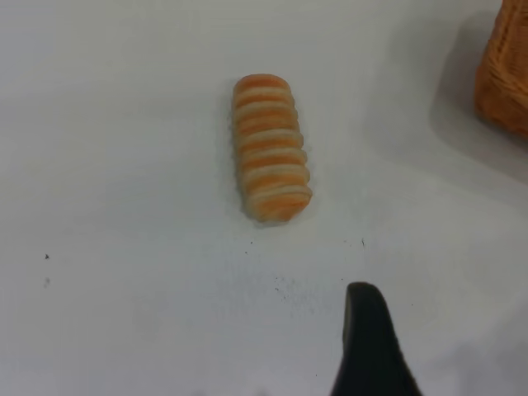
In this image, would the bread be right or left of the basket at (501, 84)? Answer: Left.
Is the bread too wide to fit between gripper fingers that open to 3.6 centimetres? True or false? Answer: True.
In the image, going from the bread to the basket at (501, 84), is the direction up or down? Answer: Up.
